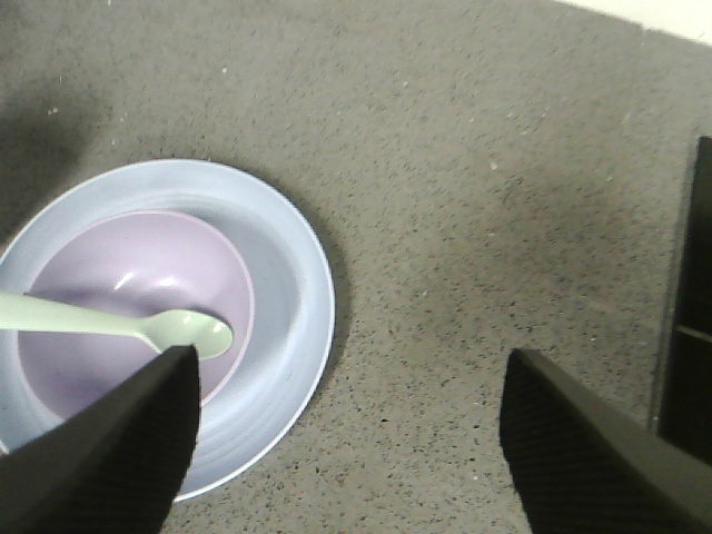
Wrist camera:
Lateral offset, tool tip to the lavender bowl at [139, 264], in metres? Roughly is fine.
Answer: 0.14 metres left.
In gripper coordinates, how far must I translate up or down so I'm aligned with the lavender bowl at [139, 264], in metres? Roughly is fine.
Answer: 0.07 metres down.
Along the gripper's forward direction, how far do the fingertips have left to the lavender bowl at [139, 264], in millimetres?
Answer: 241 millimetres.
